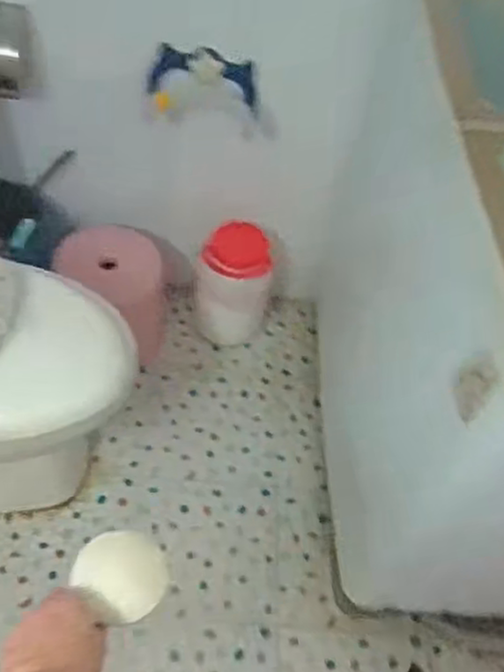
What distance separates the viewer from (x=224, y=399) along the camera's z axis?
64.91 inches

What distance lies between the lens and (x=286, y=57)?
1520 mm

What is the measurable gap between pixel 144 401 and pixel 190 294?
11.08 inches

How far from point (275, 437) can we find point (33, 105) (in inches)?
34.98

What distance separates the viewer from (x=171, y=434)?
5.183ft

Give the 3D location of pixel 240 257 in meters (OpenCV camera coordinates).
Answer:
(-0.027, -0.175, 1.588)

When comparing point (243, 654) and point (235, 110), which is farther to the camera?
point (235, 110)

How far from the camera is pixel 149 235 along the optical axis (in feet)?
5.26

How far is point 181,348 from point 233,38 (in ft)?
2.25

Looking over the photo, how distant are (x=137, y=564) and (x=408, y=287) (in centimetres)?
111.6

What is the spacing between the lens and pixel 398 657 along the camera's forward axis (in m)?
1.33

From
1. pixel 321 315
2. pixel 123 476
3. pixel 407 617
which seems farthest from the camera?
pixel 321 315

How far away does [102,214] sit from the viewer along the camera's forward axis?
159.1 centimetres

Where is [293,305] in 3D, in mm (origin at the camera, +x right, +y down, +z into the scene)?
(101, -72, 1718)

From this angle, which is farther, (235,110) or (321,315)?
(321,315)

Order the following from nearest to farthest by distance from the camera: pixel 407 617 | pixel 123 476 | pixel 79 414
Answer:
pixel 79 414, pixel 407 617, pixel 123 476

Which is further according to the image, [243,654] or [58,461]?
[58,461]

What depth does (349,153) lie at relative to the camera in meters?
1.56

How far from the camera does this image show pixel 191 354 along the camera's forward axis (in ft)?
5.53

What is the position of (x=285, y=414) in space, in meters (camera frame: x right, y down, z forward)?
(0.080, 0.188, 1.652)

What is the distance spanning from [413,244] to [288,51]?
483 millimetres

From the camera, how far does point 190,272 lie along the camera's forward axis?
162.5 cm

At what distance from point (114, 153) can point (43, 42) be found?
24.8 cm
